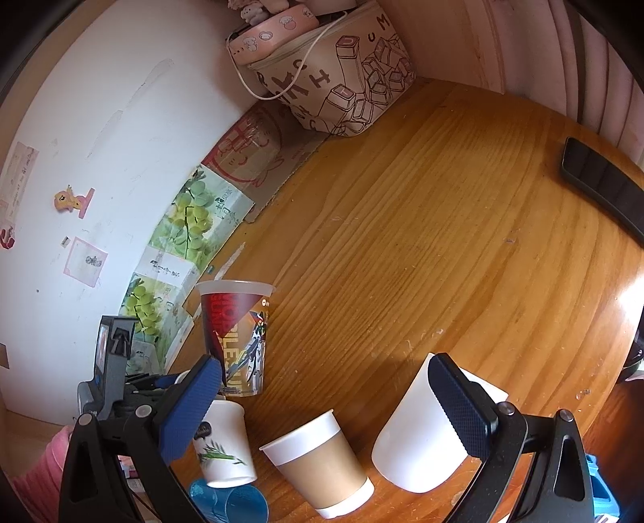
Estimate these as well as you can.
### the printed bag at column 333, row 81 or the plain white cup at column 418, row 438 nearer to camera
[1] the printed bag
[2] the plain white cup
2

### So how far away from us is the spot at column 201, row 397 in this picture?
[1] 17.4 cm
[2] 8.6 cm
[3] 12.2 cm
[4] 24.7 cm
2

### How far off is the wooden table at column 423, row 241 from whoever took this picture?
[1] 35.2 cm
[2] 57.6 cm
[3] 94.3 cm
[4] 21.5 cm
4

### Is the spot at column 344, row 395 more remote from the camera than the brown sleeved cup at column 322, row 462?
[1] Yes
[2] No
1

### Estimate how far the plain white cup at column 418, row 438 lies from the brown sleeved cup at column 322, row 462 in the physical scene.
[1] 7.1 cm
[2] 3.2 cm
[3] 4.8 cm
1

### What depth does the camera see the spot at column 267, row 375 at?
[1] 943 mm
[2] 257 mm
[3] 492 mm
2

